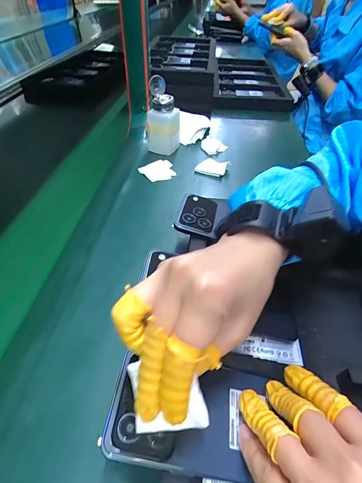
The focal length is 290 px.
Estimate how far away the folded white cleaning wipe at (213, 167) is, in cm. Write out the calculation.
Opposite edges: (197, 164), (226, 171)
Actual size ≈ 5.5 cm
Size in the image = √((226 - 197)² + (171 - 164)²) = 30 px
Distance = focal length × actual size / size in the image = 290 × 5.5 / 30 = 53.2 cm
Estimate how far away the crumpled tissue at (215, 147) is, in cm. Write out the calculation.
Opposite edges: (203, 139), (222, 152)
Actual size ≈ 5.0 cm
Size in the image = √((222 - 203)² + (152 - 139)²) = 23 px
Distance = focal length × actual size / size in the image = 290 × 5.0 / 23 = 63.0 cm
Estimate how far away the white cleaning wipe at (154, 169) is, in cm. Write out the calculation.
Opposite edges: (141, 174), (170, 162)
Actual size ≈ 5.9 cm
Size in the image = √((170 - 141)² + (174 - 162)²) = 31 px
Distance = focal length × actual size / size in the image = 290 × 5.9 / 31 = 55.2 cm
